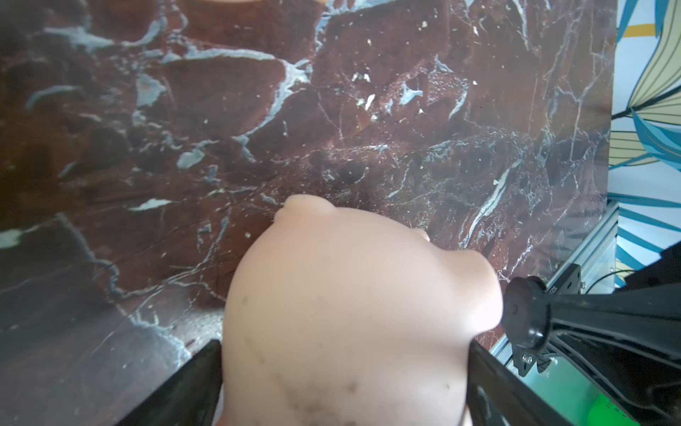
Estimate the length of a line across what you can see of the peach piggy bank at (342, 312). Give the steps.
Actual size ≈ 9.8 cm
Opposite edges: (225, 308), (499, 319)
Apparent size = √((499 - 225)² + (319 - 308)²) = 274 px
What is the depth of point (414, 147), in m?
0.20
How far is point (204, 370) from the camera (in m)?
0.08
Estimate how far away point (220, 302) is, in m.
0.14
